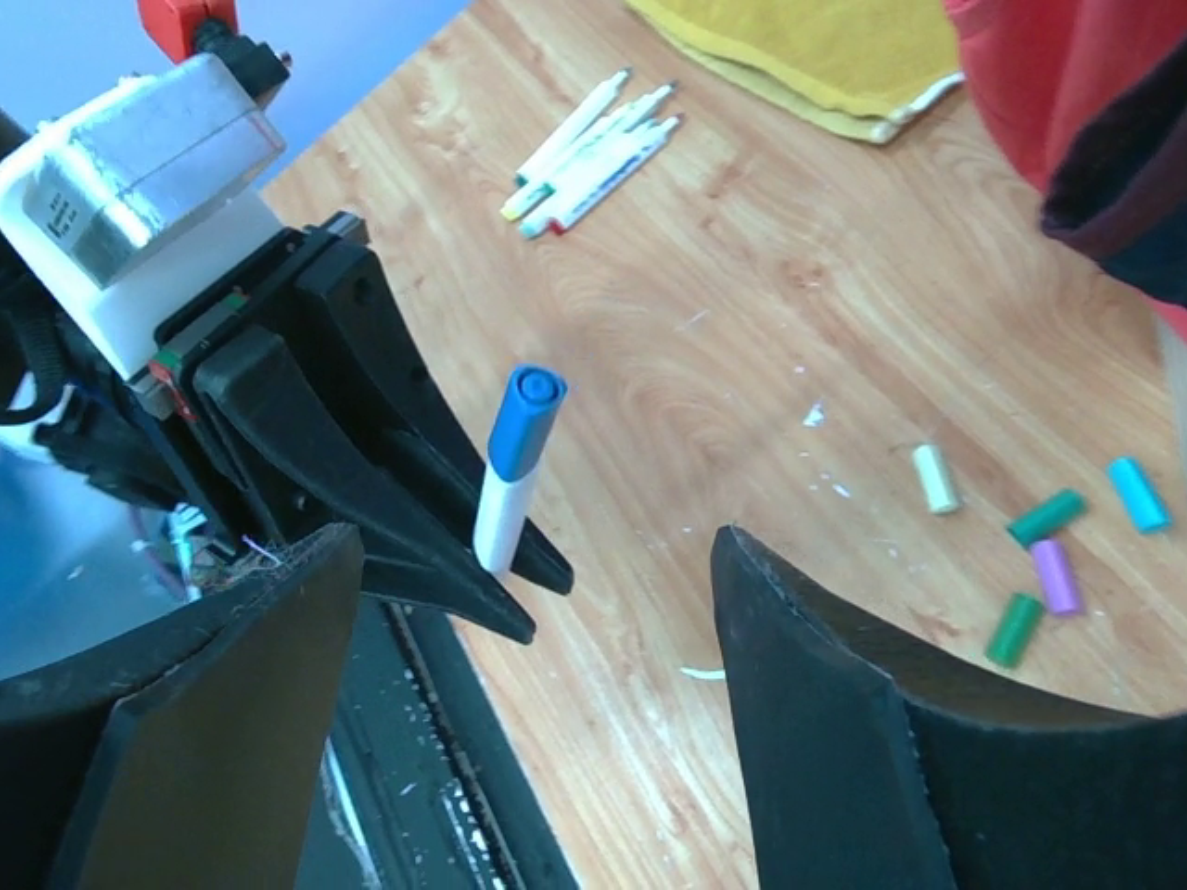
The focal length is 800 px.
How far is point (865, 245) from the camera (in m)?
0.43
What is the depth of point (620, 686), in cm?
39.8
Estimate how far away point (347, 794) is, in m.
0.44
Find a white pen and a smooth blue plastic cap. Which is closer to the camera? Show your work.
White pen: at (605, 93), depth ≈ 54.3 cm
Smooth blue plastic cap: at (1139, 499), depth ≈ 32.5 cm
Comparison: 32.5 < 54.3
Answer: smooth blue plastic cap
